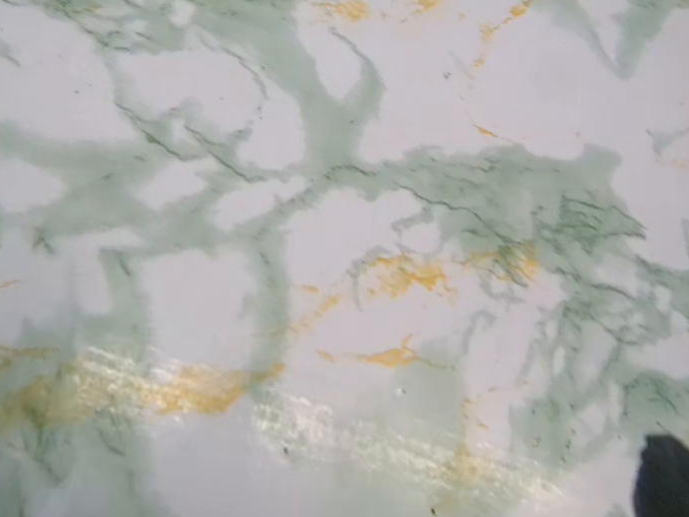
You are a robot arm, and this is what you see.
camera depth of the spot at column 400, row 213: 21.8 cm.
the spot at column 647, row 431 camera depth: 24.7 cm.
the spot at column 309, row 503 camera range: 19.8 cm.
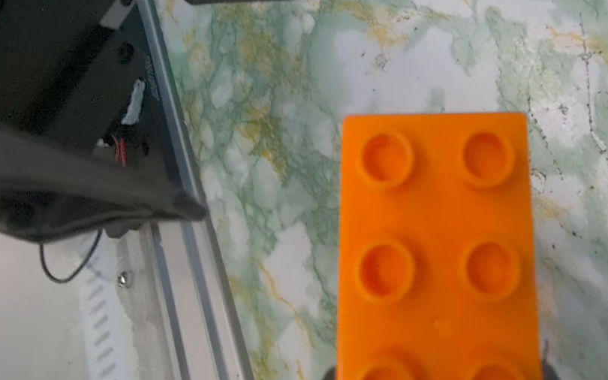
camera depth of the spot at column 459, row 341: 7.5 cm.
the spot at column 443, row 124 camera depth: 7.7 cm.
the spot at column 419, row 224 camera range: 7.8 cm.
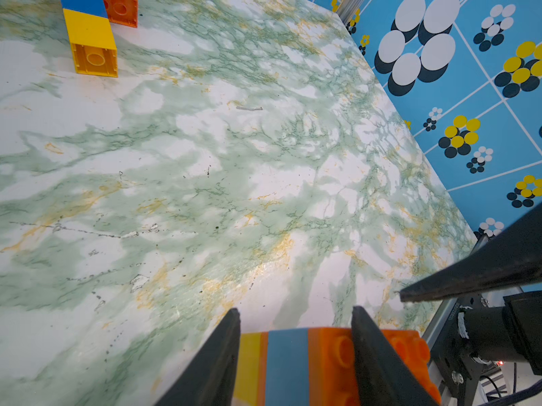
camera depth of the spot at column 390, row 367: 6.4 cm.
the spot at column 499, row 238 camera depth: 8.7 cm.
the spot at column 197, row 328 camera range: 19.1 cm.
